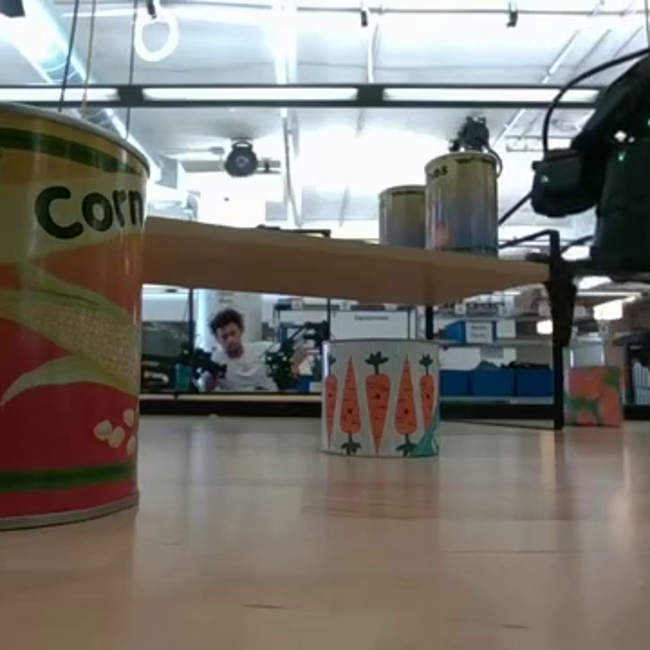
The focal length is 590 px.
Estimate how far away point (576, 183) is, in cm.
62.2
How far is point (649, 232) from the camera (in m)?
0.57
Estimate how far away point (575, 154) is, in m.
0.65
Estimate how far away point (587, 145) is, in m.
0.61
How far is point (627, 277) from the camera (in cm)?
59.1
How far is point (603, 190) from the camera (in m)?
0.60
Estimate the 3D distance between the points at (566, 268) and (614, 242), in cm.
5.7
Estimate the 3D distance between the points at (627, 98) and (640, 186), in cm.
8.6
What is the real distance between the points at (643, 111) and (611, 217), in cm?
10.3
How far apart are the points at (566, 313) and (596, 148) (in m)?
0.18
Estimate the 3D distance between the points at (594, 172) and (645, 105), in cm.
7.9
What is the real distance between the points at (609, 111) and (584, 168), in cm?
6.3
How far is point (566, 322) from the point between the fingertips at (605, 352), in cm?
4.9
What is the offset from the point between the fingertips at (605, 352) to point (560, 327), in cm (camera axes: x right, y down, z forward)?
-3.8, -2.6, 1.8
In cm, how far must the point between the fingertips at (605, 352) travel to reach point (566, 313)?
5.6
